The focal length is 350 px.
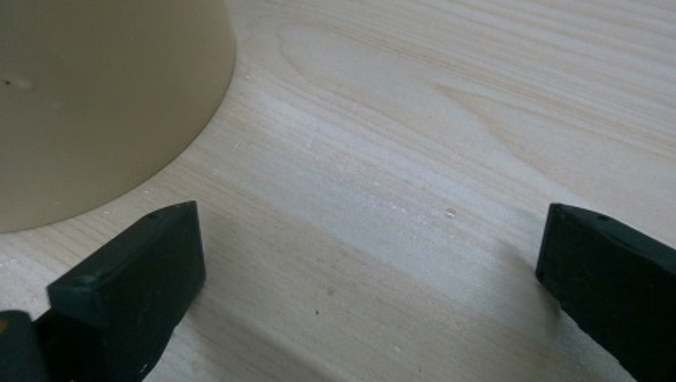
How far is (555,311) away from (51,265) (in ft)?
0.46

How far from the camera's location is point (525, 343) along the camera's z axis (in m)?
0.09

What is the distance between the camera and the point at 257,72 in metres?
0.13

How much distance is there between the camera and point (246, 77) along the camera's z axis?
0.429 feet

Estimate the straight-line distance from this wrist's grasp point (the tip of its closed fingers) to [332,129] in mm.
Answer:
30

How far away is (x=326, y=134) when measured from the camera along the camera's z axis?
118 millimetres

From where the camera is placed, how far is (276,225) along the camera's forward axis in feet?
0.34

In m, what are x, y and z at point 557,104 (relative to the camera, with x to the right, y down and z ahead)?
(0.079, -0.031, 0.123)

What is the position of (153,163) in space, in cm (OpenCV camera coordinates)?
(-5.7, -0.9, 10.7)

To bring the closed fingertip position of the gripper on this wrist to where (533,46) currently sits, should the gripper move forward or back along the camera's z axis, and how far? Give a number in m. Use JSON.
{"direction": "forward", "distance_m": 0.025}

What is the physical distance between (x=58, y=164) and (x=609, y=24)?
0.664 feet

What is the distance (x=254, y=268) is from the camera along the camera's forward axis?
3.81 inches

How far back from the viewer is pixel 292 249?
0.325ft

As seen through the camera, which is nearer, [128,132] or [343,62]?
[128,132]

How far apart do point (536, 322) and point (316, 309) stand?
5.7cm

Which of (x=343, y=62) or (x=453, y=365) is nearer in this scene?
(x=453, y=365)

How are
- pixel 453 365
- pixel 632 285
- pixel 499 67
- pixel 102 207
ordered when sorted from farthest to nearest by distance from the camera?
pixel 499 67
pixel 102 207
pixel 453 365
pixel 632 285

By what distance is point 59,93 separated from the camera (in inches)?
2.96

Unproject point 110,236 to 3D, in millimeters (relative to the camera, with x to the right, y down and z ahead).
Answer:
(-67, 14, 101)

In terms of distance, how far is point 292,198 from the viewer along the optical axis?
107 mm

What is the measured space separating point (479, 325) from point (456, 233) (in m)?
0.03

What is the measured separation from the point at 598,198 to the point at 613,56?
0.221 feet

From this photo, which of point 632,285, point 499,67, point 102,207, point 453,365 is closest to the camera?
point 632,285

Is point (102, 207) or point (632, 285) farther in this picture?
point (102, 207)

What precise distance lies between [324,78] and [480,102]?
0.189 ft

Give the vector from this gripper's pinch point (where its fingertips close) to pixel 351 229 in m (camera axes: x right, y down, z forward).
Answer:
(-0.005, 0.005, -0.011)

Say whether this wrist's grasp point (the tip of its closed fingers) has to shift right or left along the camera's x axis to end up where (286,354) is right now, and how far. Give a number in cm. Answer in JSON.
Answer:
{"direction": "left", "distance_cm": 2.2}
